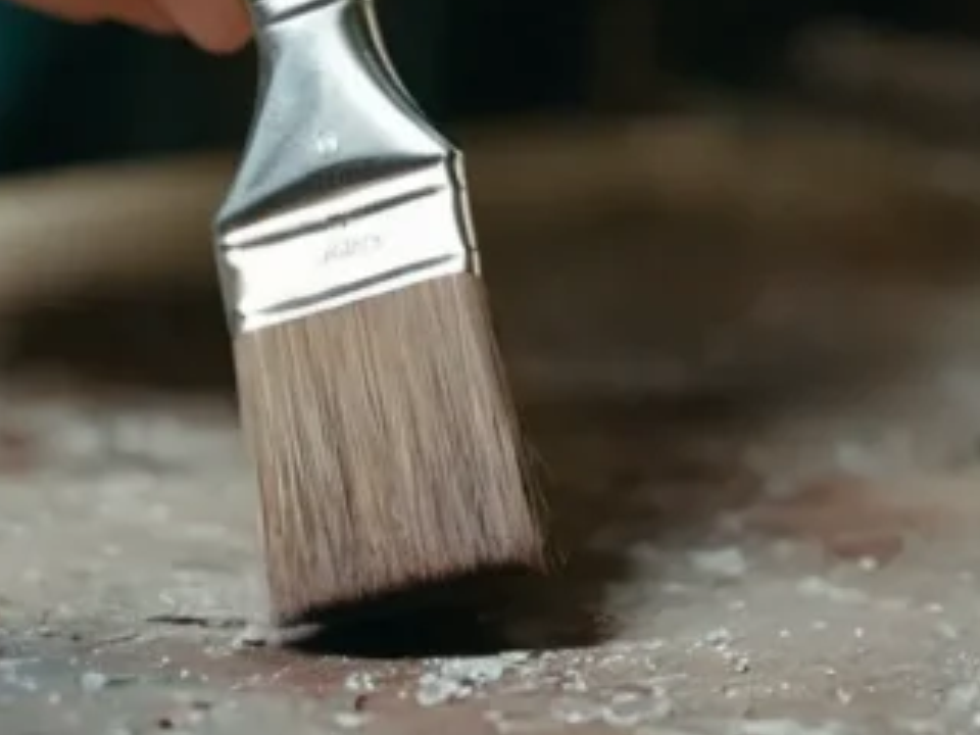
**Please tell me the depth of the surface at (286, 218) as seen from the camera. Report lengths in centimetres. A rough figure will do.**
Its depth is about 42 cm.

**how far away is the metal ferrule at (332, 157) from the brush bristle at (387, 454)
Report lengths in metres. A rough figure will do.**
My estimate is 0.03 m.

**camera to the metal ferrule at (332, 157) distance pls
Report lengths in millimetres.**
About 420 mm.

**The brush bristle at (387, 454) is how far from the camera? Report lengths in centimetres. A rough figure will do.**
About 41 cm from the camera.

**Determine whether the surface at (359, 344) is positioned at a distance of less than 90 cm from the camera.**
yes

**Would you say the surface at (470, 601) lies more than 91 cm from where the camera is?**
no

